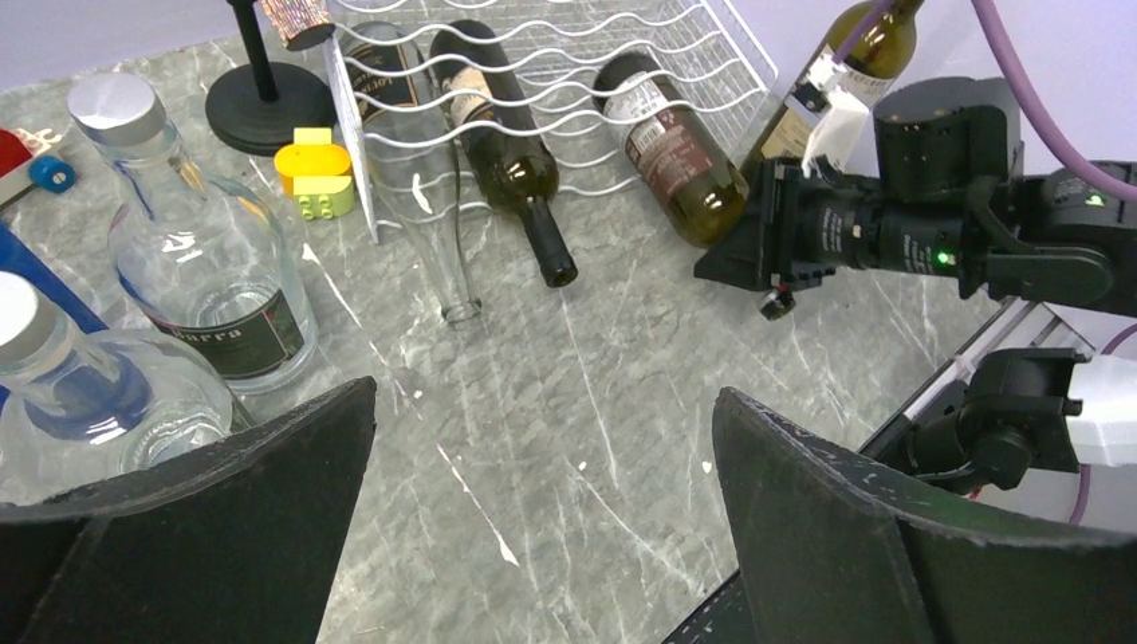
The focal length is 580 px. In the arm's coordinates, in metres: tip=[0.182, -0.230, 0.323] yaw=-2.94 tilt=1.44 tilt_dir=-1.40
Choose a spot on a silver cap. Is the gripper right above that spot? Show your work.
Silver cap: pixel (115, 108)
Where the gripper would land: (457, 573)
Error right in the image ~ -0.180 m
Error up in the image ~ 0.144 m
Image right, in the arm's axes = (cos(yaw), sin(yaw)) = (cos(-2.94), sin(-2.94)) = (-0.980, -0.200)
Image up, in the arm's axes = (-sin(yaw), cos(yaw)) = (0.200, -0.980)
Move = error right * image right + error up * image up = -0.180 * (-0.980, -0.200) + 0.144 * (0.200, -0.980) = (0.205, -0.105) m
New position = tip + move = (0.182, -0.230) + (0.205, -0.105) = (0.387, -0.335) m
Distance to move = sqrt(0.205**2 + (-0.105)**2) = 0.230 m
Lined up (within 0.02 m)? 0.230 >= 0.02, so no
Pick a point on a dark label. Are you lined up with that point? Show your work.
Dark label: pixel (250, 345)
Where the gripper would land: (457, 573)
Error right in the image ~ -0.151 m
Error up in the image ~ 0.118 m
Image right, in the arm's axes = (cos(yaw), sin(yaw)) = (cos(-2.94), sin(-2.94)) = (-0.980, -0.200)
Image up, in the arm's axes = (-sin(yaw), cos(yaw)) = (0.200, -0.980)
Move = error right * image right + error up * image up = -0.151 * (-0.980, -0.200) + 0.118 * (0.200, -0.980) = (0.172, -0.085) m
New position = tip + move = (0.182, -0.230) + (0.172, -0.085) = (0.354, -0.315) m
Distance to move = sqrt(0.172**2 + (-0.085)**2) = 0.192 m
Lined up (within 0.02 m)? 0.192 >= 0.02, so no
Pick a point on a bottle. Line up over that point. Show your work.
Bottle: pixel (199, 248)
Where the gripper would land: (457, 573)
Error right in the image ~ -0.170 m
Error up in the image ~ 0.139 m
Image right, in the arm's axes = (cos(yaw), sin(yaw)) = (cos(-2.94), sin(-2.94)) = (-0.980, -0.200)
Image up, in the arm's axes = (-sin(yaw), cos(yaw)) = (0.200, -0.980)
Move = error right * image right + error up * image up = -0.170 * (-0.980, -0.200) + 0.139 * (0.200, -0.980) = (0.194, -0.102) m
New position = tip + move = (0.182, -0.230) + (0.194, -0.102) = (0.376, -0.332) m
Distance to move = sqrt(0.194**2 + (-0.102)**2) = 0.219 m
Lined up to begin with (within 0.02 m)? 0.219 >= 0.02, so no
